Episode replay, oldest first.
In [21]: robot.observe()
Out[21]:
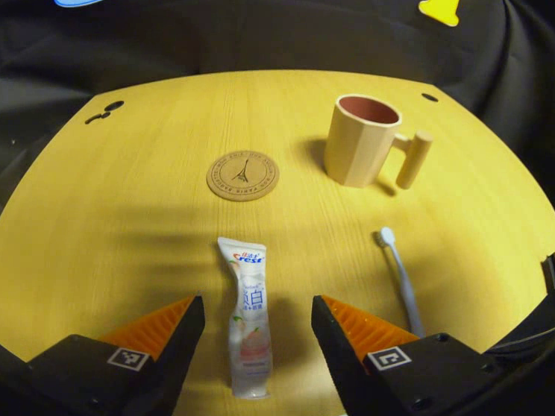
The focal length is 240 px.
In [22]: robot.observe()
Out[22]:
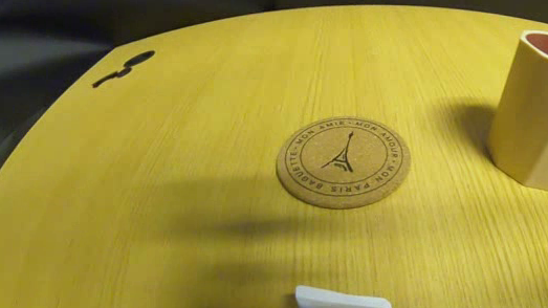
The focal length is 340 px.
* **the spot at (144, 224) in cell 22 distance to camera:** 226 millimetres
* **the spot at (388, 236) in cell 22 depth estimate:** 178 millimetres
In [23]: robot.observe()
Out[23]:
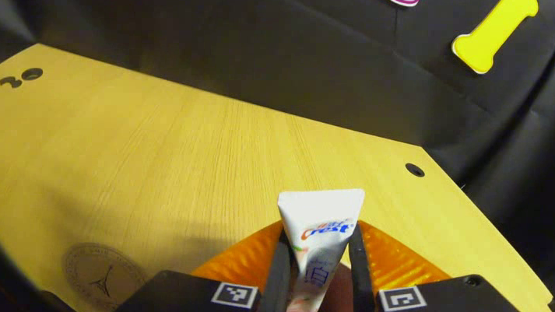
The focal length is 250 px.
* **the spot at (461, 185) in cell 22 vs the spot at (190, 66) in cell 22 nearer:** The spot at (461, 185) in cell 22
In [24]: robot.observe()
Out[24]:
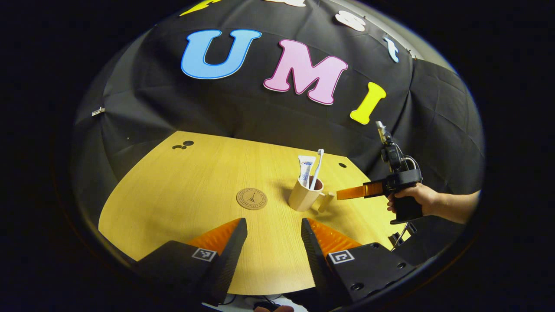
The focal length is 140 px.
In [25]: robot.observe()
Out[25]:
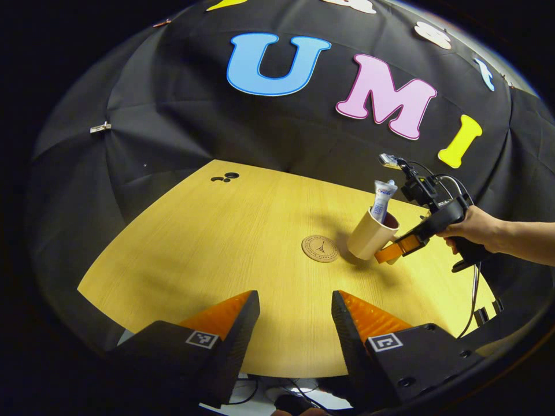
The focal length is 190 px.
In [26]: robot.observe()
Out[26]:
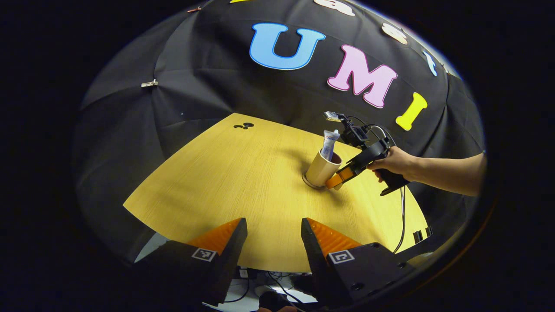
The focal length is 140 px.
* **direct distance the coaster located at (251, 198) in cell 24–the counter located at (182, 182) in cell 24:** 223 millimetres
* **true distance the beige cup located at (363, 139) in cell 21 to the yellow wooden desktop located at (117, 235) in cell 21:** 308 millimetres
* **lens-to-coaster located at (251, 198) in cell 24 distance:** 380 millimetres
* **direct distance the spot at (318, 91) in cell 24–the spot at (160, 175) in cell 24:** 765 millimetres
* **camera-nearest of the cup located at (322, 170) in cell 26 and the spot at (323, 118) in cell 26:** The cup located at (322, 170) in cell 26
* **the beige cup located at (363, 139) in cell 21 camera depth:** 236 millimetres
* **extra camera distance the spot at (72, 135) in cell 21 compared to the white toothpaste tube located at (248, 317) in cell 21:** 192 millimetres
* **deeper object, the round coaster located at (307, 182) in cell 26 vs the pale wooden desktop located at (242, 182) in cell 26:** The round coaster
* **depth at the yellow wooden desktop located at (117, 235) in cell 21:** 238 millimetres
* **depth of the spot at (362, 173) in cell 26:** 550 millimetres
